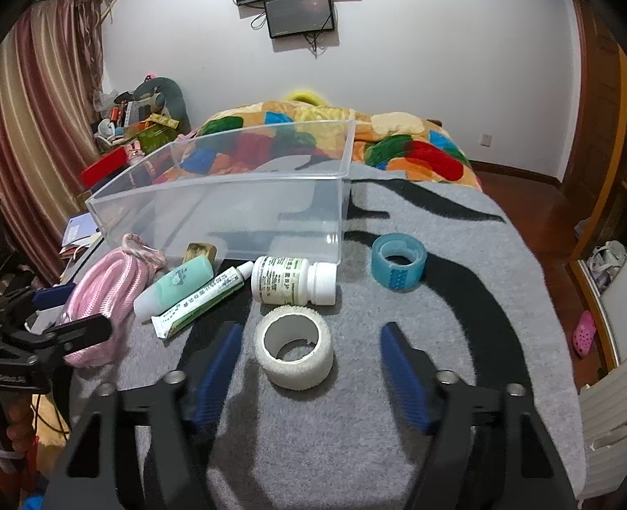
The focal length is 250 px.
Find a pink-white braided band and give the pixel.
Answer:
(137, 250)

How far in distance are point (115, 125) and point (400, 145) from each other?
2.016 meters

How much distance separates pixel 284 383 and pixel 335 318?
5.3 centimetres

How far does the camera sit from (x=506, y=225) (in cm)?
19.7

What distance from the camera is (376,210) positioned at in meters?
0.235

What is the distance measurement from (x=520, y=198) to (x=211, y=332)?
196.4 cm

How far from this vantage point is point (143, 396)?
0.197 feet

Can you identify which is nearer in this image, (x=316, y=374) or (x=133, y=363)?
(x=316, y=374)

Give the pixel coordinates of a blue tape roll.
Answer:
(398, 262)

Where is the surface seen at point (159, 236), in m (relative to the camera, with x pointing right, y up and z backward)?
(-0.137, 0.018, -0.197)

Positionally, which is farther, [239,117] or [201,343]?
[239,117]

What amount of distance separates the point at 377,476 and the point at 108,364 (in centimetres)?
18.6

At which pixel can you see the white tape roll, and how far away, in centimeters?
(294, 352), 13.3 centimeters

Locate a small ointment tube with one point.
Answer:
(203, 299)

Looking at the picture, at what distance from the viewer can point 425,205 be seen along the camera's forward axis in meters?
0.236

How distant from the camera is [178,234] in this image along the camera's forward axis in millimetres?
191

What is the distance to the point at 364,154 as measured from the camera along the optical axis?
704 millimetres

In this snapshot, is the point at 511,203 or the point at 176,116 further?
the point at 176,116

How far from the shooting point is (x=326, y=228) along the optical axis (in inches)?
6.39

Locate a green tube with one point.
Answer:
[175, 287]

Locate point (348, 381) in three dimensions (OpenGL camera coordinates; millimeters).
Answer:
(18, -64, -117)

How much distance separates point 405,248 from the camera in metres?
0.178

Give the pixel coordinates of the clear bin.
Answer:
(232, 205)
